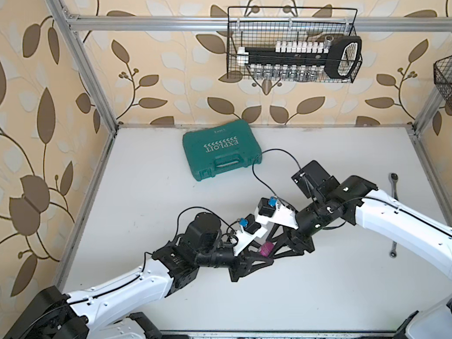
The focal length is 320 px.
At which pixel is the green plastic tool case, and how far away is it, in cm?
(217, 149), 109.6 cm
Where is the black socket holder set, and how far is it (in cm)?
(287, 61), 85.1 cm
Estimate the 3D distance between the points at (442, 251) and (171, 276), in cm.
44.3
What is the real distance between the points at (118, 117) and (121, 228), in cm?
48.4
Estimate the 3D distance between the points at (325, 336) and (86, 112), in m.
1.011
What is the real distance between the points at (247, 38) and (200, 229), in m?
0.609
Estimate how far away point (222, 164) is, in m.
1.101
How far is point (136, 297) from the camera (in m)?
0.518
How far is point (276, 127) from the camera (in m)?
1.252
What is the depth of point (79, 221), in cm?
103.8
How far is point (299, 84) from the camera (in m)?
1.130
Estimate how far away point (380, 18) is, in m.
0.936
